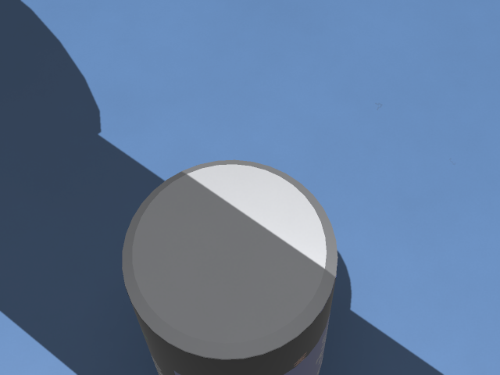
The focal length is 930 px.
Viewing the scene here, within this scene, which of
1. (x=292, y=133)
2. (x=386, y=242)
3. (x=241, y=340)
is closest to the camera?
(x=241, y=340)

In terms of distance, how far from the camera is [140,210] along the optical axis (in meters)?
0.327

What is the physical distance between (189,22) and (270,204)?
20.1cm

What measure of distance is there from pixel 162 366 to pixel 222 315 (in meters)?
0.055

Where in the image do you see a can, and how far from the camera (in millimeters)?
[232,272], 313 millimeters

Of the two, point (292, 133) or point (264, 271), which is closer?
point (264, 271)

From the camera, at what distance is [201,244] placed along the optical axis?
0.317m

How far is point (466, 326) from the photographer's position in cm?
41.7

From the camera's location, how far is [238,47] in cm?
48.9

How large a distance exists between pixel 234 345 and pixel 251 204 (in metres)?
0.051

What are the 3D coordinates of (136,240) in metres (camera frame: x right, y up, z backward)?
(-0.039, -0.018, -0.319)

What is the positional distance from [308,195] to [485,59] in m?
0.198

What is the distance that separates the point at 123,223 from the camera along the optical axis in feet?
1.456

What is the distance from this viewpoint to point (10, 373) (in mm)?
411

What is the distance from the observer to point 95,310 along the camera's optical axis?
424 mm

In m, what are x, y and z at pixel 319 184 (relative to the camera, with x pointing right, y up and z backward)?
(0.034, 0.001, -0.451)

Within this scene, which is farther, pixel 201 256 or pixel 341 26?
pixel 341 26

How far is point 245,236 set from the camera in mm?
319
